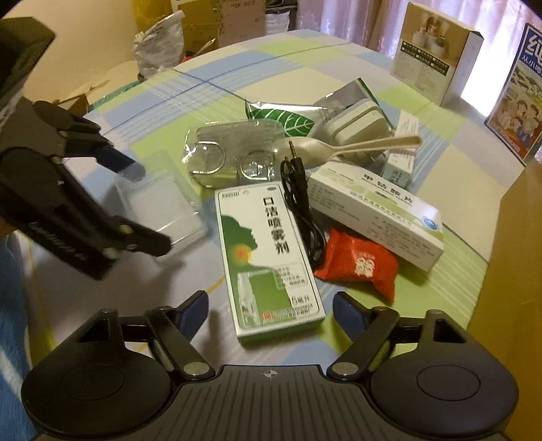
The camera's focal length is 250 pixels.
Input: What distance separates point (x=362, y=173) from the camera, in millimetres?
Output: 217 mm
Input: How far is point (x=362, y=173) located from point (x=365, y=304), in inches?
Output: 4.6 in
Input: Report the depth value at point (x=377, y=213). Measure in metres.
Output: 0.174 m
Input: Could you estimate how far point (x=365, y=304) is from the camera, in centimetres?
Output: 17.9 cm
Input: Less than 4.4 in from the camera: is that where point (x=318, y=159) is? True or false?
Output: false
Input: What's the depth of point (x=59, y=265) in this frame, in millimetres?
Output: 186 mm
